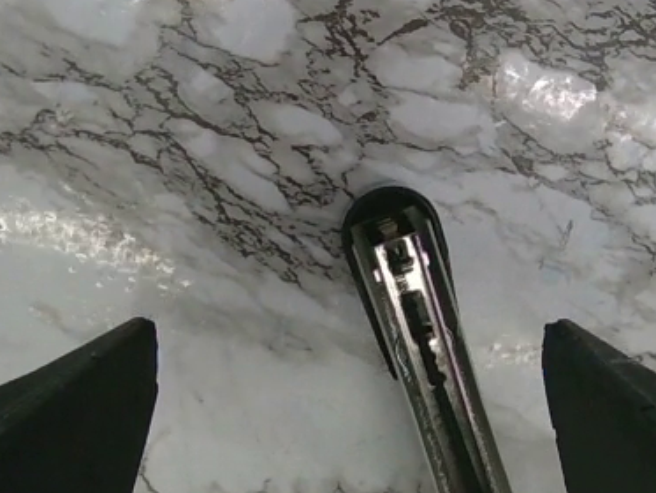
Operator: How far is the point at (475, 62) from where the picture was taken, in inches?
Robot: It's 7.8 in away.
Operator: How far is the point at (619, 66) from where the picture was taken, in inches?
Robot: It's 7.9 in away.
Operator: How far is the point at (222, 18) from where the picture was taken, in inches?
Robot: It's 7.6 in away.
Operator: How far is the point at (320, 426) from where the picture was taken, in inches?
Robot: It's 9.1 in away.
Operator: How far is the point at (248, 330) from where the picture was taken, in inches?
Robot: It's 8.7 in away.
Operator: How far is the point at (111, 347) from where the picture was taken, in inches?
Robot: It's 4.9 in away.
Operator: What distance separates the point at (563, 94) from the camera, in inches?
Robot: That's 8.0 in.
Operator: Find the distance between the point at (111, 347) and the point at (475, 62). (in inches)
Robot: Roughly 5.2 in in a straight line.
